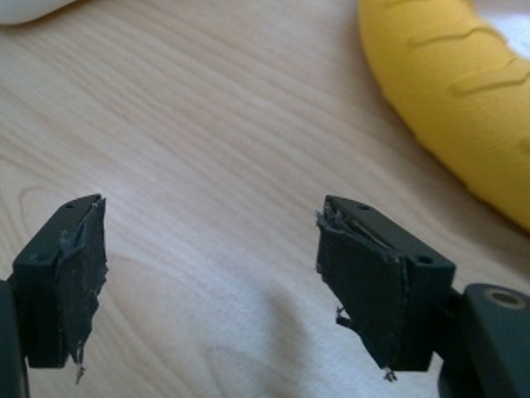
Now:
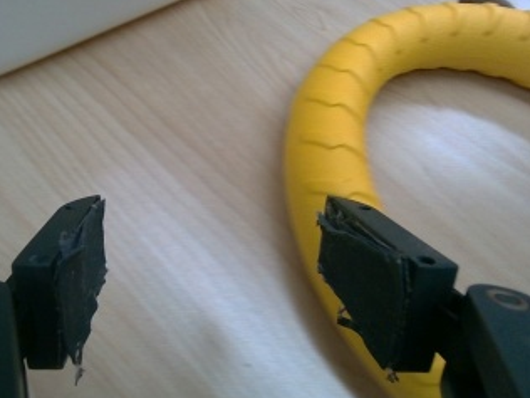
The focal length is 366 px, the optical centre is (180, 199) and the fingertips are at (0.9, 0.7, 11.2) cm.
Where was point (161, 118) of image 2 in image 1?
[214, 36]
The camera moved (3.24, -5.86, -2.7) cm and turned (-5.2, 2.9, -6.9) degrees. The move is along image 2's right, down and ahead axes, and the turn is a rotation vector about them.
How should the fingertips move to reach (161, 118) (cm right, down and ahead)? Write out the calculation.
Same point in image 1: (214, 36)
Lens distortion: small
With the camera's turn undone = (214, 36) rotated by (5.2, -2.9, 6.9) degrees = (219, 0)
Shift in y = 0 - 118 = -118 px
Pixels from centre = 0 - 199 = -199 px
Depth = (focal length * move down - pixels from centre * move ahead) / shift = (366 * (-5.86) - (-199) * (-2.7)) / (-118) = (-2144.76 - 537.3) / (-118) = -2682.06 / (-118) = 22.7 cm
Right of the camera = (x - centre x) * depth / focal length = (161 - 180) * 22.7 / 366 = -1.2 cm
Down from the camera = (y - centre y) * depth / focal length = (118 - 199) * 22.7 / 366 = -5.0 cm
From the fingertips = (right, down, depth) - fingertips = (-1.2, -5.0, 22.7) - (0.9, 0.7, 11.2) = (-2.1, -5.7, 11.5) cm
Between the fingers? no
